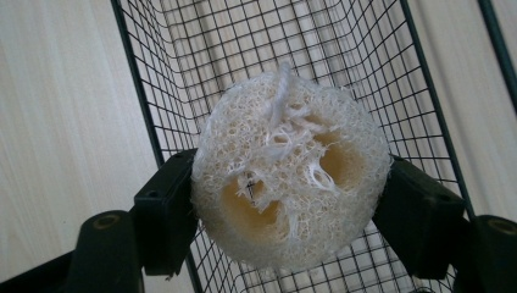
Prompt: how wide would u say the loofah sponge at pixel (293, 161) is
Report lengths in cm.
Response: 4.9 cm, roughly.

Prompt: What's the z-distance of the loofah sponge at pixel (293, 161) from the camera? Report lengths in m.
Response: 0.066 m from the camera.

